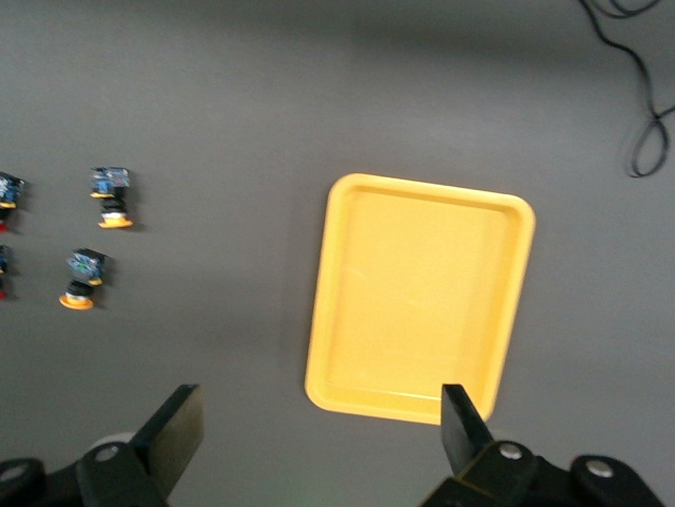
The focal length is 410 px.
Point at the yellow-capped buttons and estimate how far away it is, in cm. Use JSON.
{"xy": [78, 302], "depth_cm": 56.4}
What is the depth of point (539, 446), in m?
0.618
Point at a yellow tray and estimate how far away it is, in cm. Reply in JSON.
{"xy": [421, 302], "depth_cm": 57.6}
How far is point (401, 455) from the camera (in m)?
0.627
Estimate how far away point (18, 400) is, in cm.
62.6
